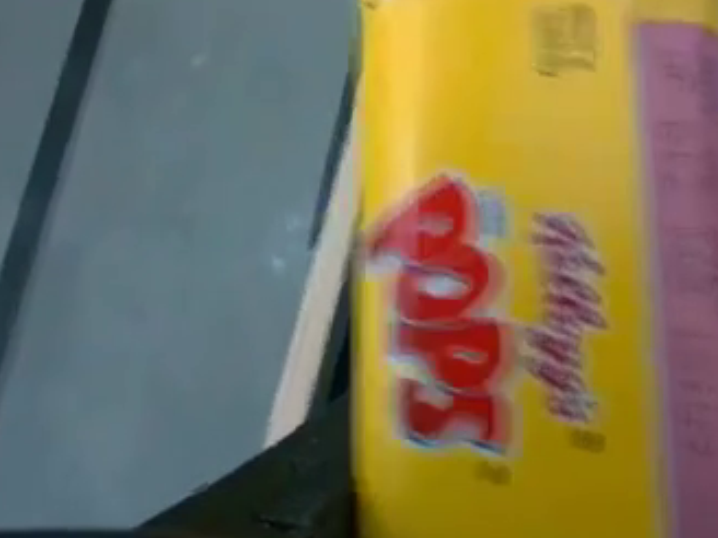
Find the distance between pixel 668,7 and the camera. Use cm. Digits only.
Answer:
7.0
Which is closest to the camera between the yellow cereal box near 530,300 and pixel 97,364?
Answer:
yellow cereal box near 530,300
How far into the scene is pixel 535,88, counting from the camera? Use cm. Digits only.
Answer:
7.2
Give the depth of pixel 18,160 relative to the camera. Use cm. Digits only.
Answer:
167.9
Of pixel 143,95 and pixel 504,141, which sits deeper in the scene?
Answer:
pixel 143,95
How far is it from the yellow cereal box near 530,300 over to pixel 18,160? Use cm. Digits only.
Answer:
178.5
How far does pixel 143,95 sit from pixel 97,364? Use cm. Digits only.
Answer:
55.3
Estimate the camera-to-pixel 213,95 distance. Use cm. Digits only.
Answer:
149.2
